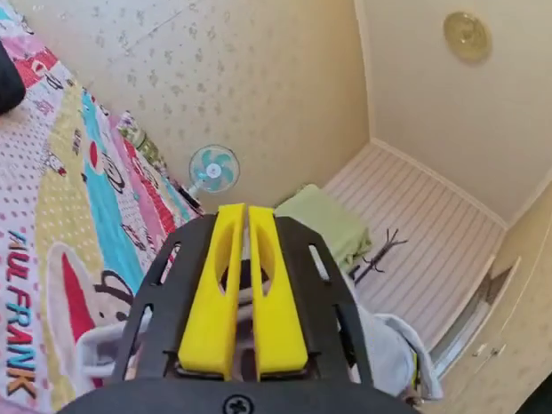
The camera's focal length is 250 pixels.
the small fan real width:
1.4 feet
